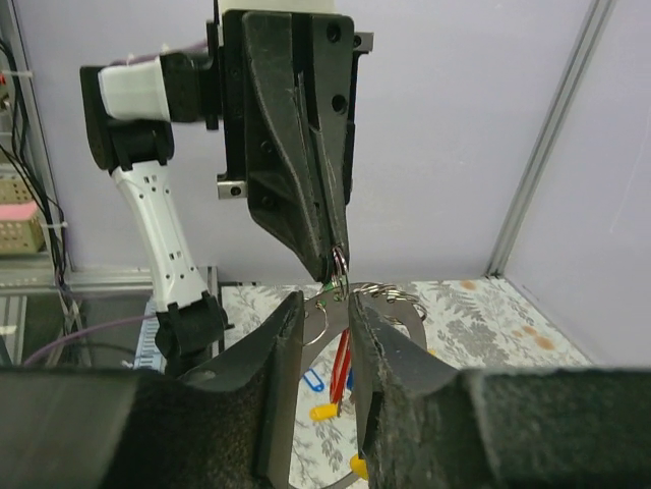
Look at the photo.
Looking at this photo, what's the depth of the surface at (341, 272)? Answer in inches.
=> 6.5 inches
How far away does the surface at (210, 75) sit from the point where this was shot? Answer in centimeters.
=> 28.8 centimeters
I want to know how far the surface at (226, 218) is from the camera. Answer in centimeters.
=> 83.2 centimeters
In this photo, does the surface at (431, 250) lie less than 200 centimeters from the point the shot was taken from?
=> Yes
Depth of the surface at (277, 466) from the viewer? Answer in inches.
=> 2.9 inches
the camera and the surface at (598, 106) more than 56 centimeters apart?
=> Yes
